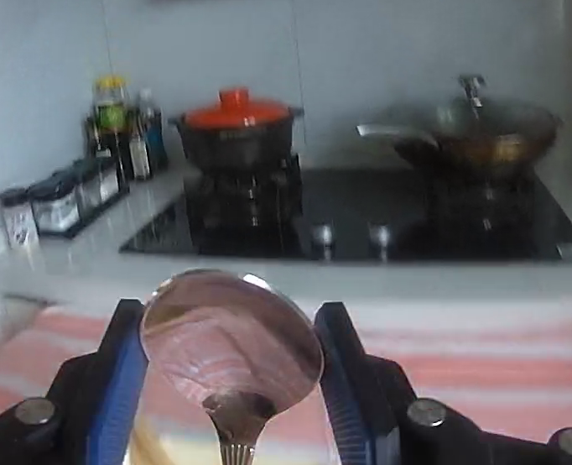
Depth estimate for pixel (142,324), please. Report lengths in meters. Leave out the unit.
0.116
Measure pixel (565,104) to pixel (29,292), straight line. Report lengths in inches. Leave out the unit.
45.0
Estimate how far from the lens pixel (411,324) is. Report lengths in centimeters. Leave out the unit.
65.0
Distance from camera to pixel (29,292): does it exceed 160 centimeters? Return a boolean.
False
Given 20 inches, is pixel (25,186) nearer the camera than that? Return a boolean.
False
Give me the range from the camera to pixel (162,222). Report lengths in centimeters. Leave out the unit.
92.1
